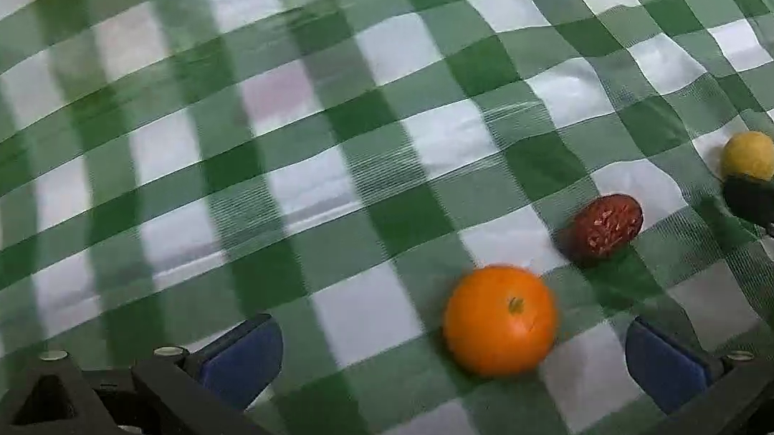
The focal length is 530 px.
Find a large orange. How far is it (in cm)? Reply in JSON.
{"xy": [499, 328], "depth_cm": 16.1}
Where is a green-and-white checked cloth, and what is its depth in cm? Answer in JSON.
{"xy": [295, 15], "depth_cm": 24.6}
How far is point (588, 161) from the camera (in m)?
0.22
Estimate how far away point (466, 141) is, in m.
0.22
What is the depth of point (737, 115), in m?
0.23
